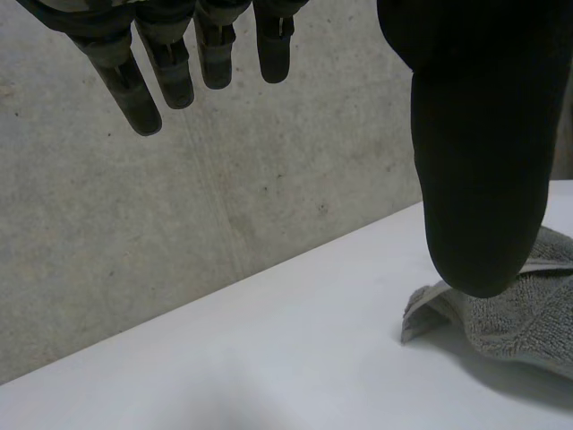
- Quick one: the point at (194, 289) or the point at (27, 181), which is farther out from the camera?
= point at (194, 289)
- How much larger is the depth of the point at (266, 253) than that of the point at (115, 144) in cm? Leave out the unit.
= 13
- Less than 100 centimeters between the lens and the point at (94, 196)?
= yes
- From the viewpoint of this shot, is the point at (323, 43) under 40 centimeters away?
= no
